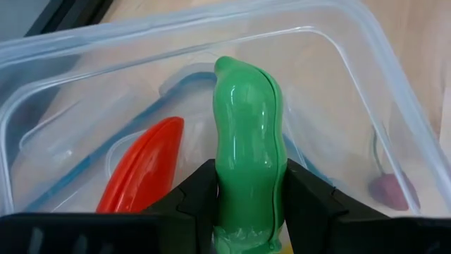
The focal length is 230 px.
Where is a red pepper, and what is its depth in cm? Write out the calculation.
Pixel: (141, 173)
Opposite edges: (122, 157), (172, 180)
Size in pixels = √((172 − 122)² + (180 − 157)²) = 55 px
Actual size ≈ 2.7 cm
Distance = focal length × actual size / size in pixels = 230 × 2.7 / 55 = 11.3 cm
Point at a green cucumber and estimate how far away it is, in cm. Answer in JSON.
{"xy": [248, 134], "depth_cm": 8.1}
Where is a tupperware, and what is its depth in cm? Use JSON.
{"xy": [394, 106], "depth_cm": 19.0}
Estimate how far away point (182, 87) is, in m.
0.15
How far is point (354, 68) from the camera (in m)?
0.19
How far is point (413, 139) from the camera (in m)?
0.19
